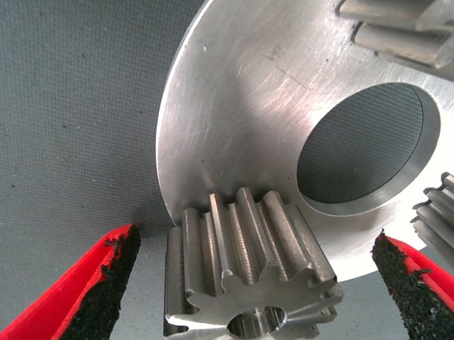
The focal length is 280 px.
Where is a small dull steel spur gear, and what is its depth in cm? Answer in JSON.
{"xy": [250, 274], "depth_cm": 6.9}
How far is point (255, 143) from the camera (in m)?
0.082
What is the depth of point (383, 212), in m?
0.109
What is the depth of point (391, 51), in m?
0.063
